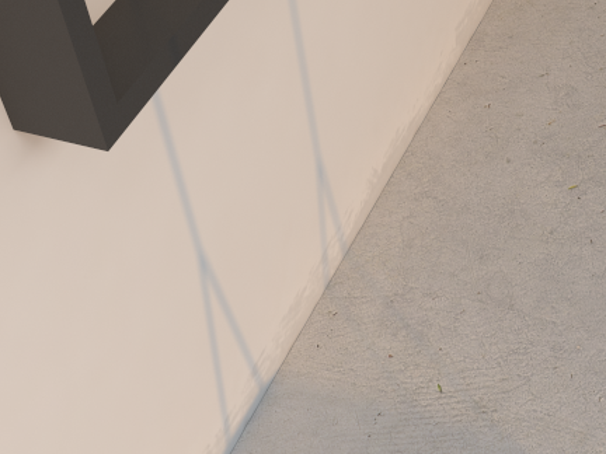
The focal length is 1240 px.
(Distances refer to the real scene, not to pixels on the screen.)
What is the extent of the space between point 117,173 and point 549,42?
1.28 m

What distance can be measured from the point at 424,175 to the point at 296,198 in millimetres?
417

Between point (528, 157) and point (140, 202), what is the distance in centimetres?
96

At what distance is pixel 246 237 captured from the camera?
1725 mm

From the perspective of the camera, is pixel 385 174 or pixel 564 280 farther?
pixel 385 174

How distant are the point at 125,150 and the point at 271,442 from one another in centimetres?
61

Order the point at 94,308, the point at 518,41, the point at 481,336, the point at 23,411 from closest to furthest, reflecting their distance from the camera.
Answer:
the point at 23,411 < the point at 94,308 < the point at 481,336 < the point at 518,41

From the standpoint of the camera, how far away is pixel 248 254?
174 centimetres

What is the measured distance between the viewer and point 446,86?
237 cm

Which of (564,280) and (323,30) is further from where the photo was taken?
(564,280)

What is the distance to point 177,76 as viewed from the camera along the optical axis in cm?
147

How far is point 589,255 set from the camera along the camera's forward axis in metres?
2.01

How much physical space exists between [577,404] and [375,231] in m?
0.49

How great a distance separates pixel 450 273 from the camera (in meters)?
2.03

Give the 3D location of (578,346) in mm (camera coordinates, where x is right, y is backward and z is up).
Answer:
(426, -1883, -185)

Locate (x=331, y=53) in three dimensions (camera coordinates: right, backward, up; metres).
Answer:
(0.04, -1.86, 0.25)

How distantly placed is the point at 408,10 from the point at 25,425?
1.08 meters

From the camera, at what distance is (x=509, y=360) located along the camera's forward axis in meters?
1.88

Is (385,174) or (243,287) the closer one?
(243,287)

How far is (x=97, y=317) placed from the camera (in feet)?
4.64

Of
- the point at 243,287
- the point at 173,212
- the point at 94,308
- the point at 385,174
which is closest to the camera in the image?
the point at 94,308

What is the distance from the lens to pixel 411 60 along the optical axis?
2.18 metres

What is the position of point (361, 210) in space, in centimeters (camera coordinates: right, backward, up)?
(10, -211, 3)
